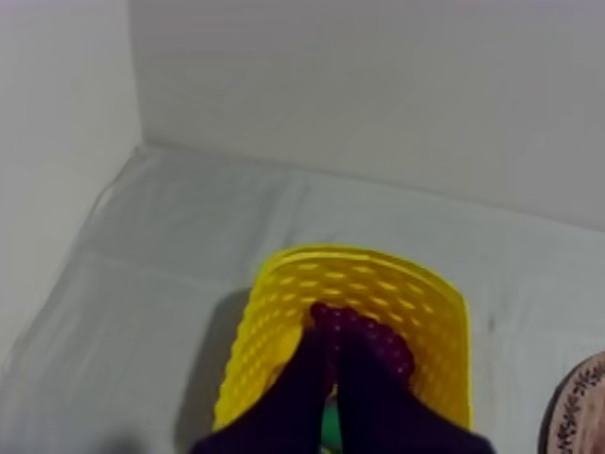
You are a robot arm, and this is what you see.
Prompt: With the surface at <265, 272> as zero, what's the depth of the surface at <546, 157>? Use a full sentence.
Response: Along the optical axis, the surface at <546, 157> is offset behind the surface at <265, 272> by 173 mm.

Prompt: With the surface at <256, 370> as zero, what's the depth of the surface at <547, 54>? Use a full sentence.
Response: Along the optical axis, the surface at <547, 54> is offset behind the surface at <256, 370> by 75 mm.

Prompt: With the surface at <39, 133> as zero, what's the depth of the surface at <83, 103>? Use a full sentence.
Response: Along the optical axis, the surface at <83, 103> is offset behind the surface at <39, 133> by 74 mm.

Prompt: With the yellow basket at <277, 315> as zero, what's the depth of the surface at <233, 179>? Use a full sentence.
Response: Along the optical axis, the surface at <233, 179> is offset behind the yellow basket at <277, 315> by 198 mm.

